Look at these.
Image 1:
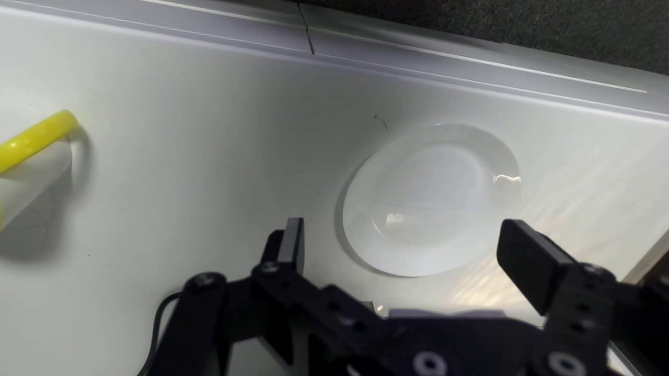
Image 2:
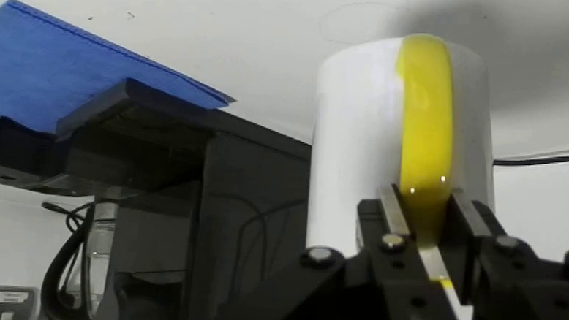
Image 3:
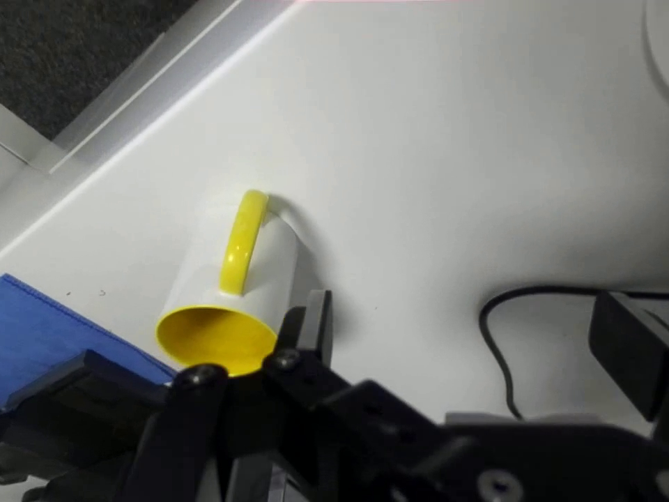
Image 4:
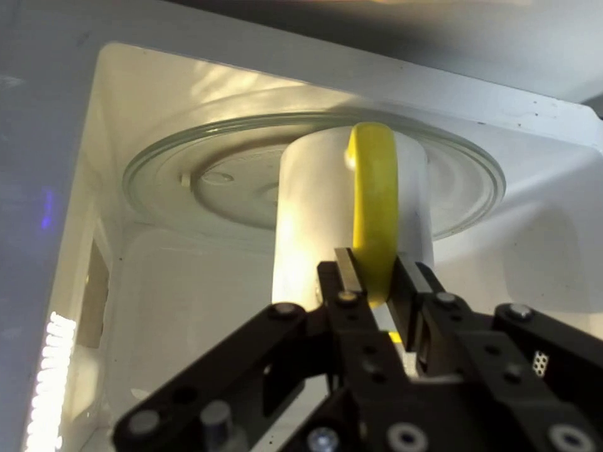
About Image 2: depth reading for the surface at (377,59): 185 mm
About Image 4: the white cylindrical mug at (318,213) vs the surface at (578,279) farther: the surface at (578,279)
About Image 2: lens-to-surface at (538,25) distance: 333 mm
